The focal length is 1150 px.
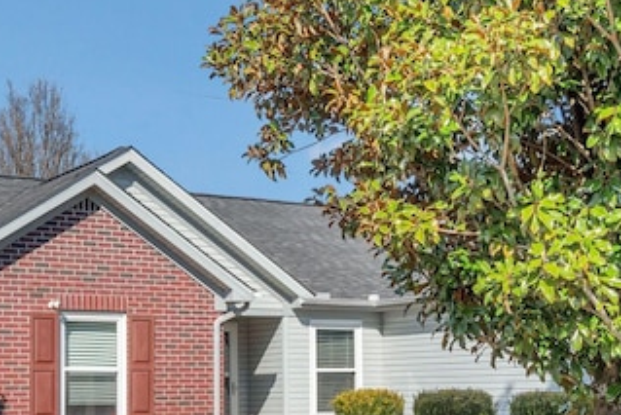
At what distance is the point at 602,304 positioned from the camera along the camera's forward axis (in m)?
7.27

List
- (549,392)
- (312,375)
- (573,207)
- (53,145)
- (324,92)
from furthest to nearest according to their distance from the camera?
(53,145) > (312,375) > (549,392) > (324,92) > (573,207)

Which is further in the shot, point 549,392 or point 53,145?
point 53,145

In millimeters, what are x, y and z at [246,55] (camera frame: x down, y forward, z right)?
(-1251, 9621, -527)

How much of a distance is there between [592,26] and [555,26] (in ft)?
0.99

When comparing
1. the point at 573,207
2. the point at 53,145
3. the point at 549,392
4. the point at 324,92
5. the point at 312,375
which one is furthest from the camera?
the point at 53,145

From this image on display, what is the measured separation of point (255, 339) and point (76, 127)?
24515 millimetres

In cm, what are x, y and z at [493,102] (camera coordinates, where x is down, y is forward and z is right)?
(-66, 728, 116)

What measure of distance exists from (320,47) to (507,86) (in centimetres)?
228

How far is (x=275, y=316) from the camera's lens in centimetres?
1998

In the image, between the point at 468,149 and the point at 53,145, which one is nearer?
the point at 468,149

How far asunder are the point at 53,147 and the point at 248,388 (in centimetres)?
2440

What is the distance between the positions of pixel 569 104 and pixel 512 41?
6.38ft

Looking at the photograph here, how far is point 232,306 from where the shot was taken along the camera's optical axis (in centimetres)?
1791

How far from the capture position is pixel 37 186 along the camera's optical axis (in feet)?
65.6

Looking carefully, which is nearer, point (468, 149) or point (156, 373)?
point (468, 149)

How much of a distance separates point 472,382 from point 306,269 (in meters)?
4.00

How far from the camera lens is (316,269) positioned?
2158 centimetres

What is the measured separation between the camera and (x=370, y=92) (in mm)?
7922

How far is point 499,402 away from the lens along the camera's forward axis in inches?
731

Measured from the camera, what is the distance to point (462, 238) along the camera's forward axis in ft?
28.0

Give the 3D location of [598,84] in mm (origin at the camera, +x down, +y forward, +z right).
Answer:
(-923, 8647, 2168)

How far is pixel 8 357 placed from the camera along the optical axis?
52.3 feet
